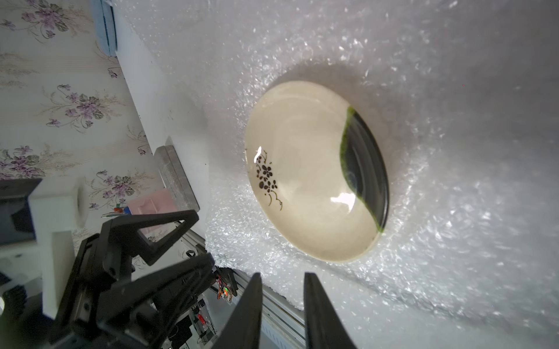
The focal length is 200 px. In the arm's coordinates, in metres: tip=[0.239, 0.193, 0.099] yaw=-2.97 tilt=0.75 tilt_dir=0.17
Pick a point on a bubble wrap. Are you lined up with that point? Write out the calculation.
Bubble wrap: at (438, 91)
Where the gripper would land if lowered vertically: (360, 203)
Gap right in the picture ≈ 0.027 m
Gap up in the picture ≈ 0.078 m
Picture right, in the arm's axes = (cos(yaw), sin(yaw)) = (cos(-2.97), sin(-2.97)) = (-0.985, -0.171)
Picture up, in the arm's axes = (-sin(yaw), cos(yaw)) = (0.171, -0.985)
Move = gap right × picture right + gap up × picture up = 0.027 × (-0.985, -0.171) + 0.078 × (0.171, -0.985) = (-0.013, -0.081) m
Target = tip + move = (0.239, 0.193) + (-0.013, -0.081) = (0.226, 0.112) m
Length of the move = √((-0.013)² + (-0.081)²) = 0.082 m
Lined up (within 0.02 m)? 0.082 ≥ 0.02, so no
